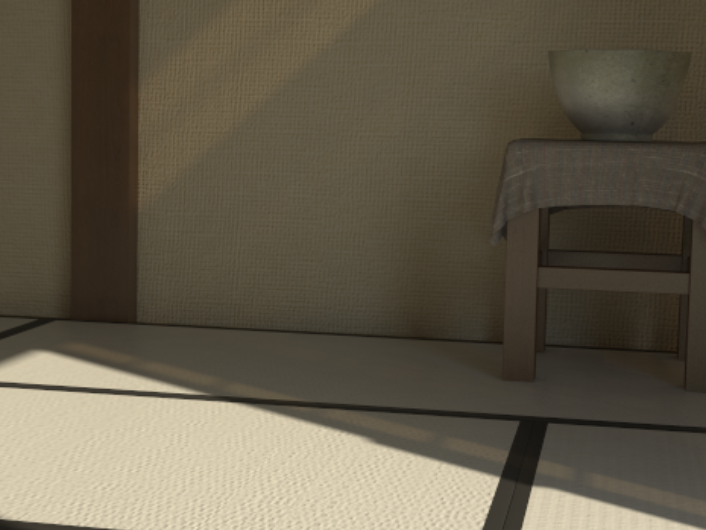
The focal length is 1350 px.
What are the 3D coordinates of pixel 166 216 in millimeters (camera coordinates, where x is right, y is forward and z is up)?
(-577, 4148, 150)

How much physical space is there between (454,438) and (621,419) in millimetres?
428

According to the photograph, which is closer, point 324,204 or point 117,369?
point 117,369

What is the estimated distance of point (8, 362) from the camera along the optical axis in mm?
3427

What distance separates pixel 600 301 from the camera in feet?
12.8

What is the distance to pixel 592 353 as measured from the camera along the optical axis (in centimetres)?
376

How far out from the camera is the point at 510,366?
3.33 metres

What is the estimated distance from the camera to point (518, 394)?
3.17m

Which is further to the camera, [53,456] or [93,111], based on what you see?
[93,111]

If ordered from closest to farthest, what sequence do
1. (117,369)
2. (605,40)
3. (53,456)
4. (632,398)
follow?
(53,456)
(632,398)
(117,369)
(605,40)

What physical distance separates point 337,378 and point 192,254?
1007 millimetres

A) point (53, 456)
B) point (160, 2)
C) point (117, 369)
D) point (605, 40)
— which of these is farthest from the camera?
point (160, 2)

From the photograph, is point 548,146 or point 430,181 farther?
point 430,181

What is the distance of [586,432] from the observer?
280 cm

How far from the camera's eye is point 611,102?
3.31 metres

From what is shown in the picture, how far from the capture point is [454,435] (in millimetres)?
2744

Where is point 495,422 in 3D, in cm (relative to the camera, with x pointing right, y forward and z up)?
(30, 286, -33)

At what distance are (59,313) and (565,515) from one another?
7.97 feet

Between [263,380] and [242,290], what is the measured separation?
2.93 feet

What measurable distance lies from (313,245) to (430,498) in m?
1.86

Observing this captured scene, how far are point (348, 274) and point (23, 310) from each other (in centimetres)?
107

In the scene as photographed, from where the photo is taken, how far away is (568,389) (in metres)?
3.24

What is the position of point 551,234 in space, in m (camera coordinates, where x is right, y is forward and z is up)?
(0.58, 3.92, 0.09)
